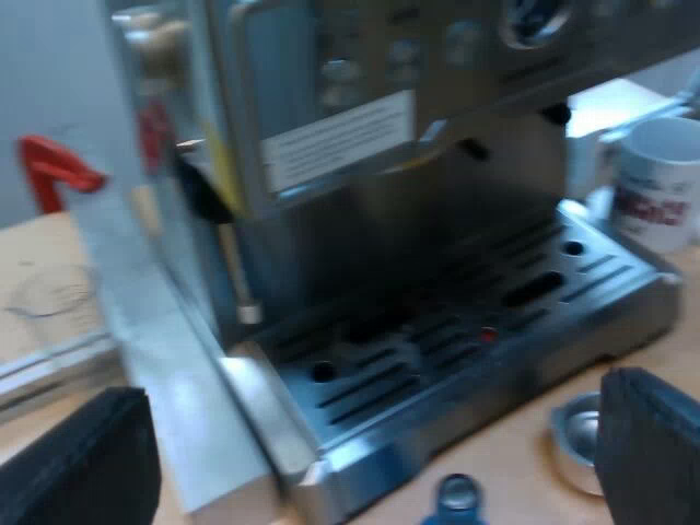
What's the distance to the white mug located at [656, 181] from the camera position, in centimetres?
54.5cm
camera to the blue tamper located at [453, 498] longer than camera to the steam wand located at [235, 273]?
no
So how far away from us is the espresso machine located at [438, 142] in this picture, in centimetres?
31.3cm
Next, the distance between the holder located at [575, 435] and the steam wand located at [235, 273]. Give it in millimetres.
243mm
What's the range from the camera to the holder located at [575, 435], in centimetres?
43.2cm
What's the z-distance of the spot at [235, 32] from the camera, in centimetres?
23.2cm
